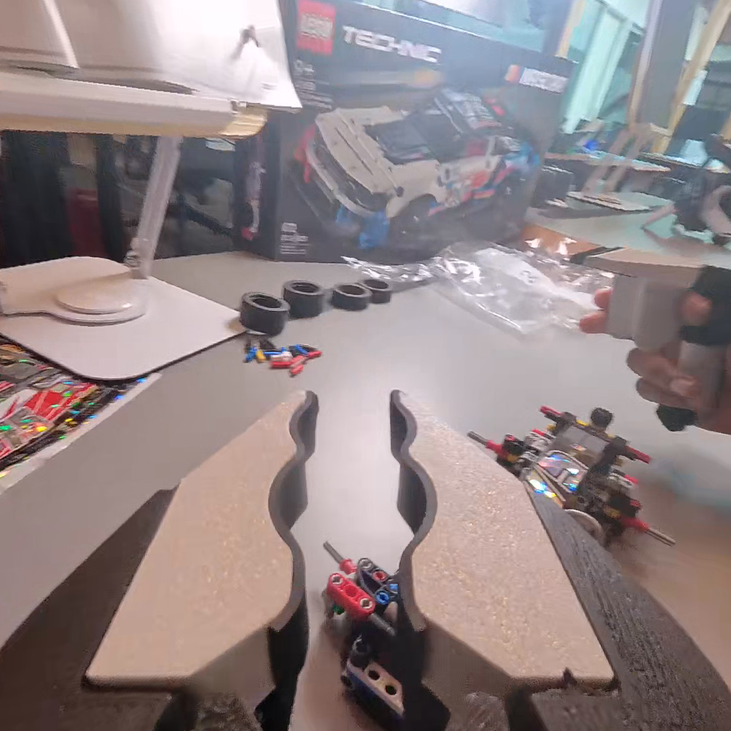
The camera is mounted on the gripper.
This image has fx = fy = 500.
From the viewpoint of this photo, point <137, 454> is 0.28 m away.
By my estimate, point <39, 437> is 0.28 m from the camera.
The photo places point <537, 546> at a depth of 0.08 m.
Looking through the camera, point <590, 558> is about 0.08 m away.
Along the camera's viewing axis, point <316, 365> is 0.42 m out.
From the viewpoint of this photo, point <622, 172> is 1.35 m away.
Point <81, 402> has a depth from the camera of 0.32 m.
